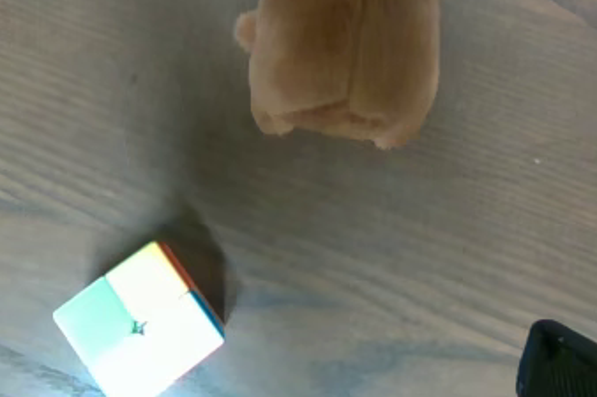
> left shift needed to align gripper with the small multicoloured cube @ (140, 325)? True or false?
true
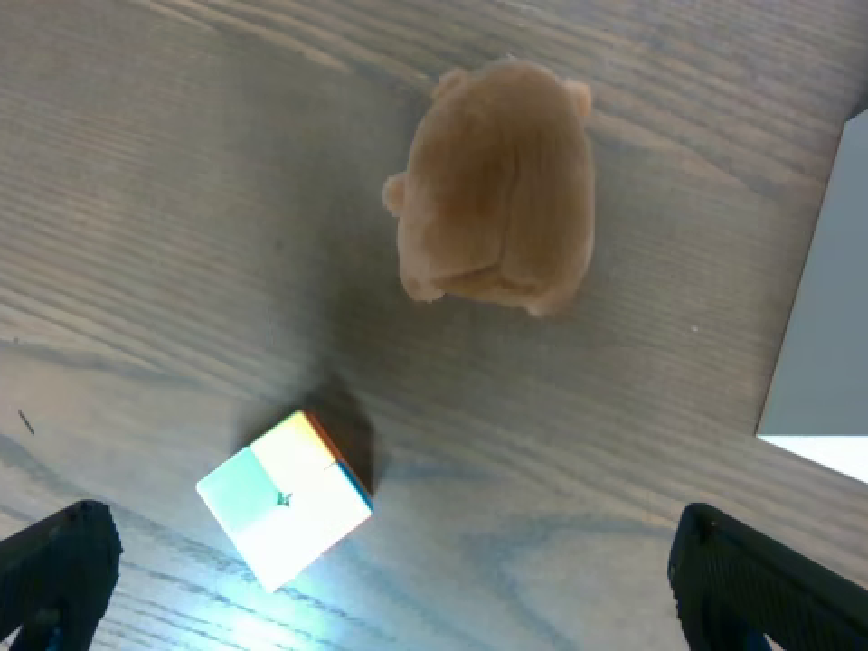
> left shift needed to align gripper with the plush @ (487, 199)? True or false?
false
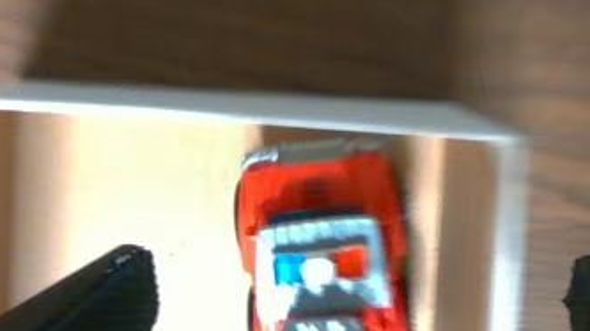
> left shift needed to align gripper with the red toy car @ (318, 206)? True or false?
true
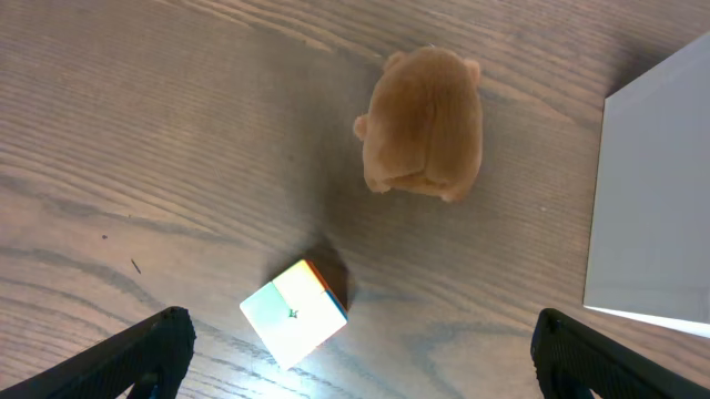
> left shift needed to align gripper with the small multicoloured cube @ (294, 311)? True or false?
true
